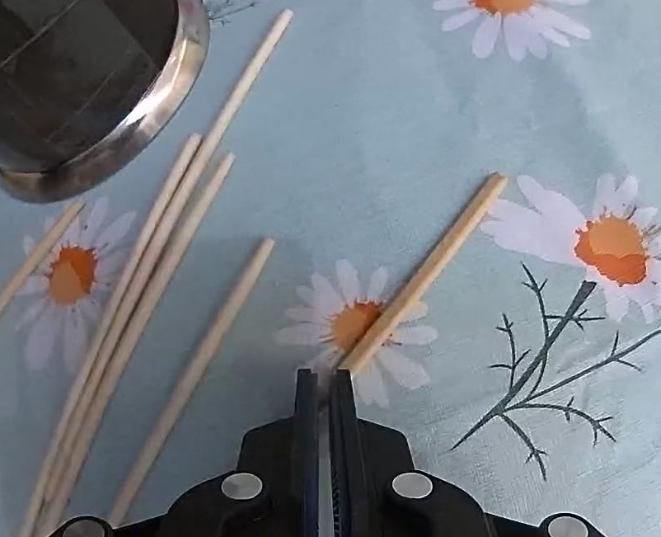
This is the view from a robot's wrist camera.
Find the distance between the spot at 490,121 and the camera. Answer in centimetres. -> 14.7cm from the camera.
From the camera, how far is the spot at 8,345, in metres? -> Close to 0.164m.
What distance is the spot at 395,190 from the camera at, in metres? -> Approximately 0.148m.
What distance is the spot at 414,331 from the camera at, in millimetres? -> About 135mm.
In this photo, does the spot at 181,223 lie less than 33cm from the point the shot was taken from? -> yes
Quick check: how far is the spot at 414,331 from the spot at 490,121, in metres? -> The distance is about 0.069m.
